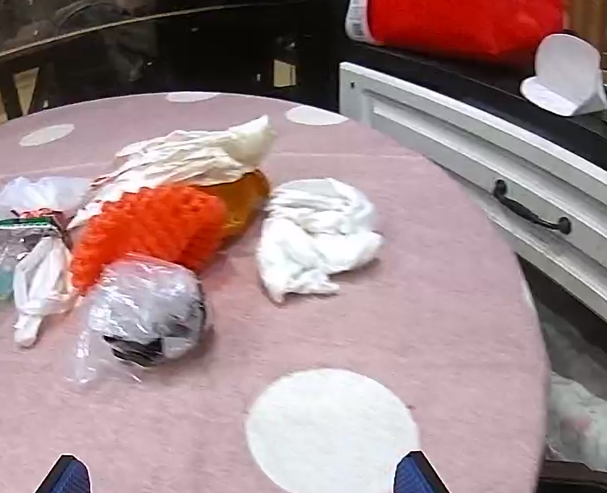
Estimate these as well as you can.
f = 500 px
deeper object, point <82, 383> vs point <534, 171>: point <534, 171>
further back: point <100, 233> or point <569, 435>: point <569, 435>
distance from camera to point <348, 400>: 203 mm
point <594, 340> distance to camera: 600 mm
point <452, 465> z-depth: 175 mm
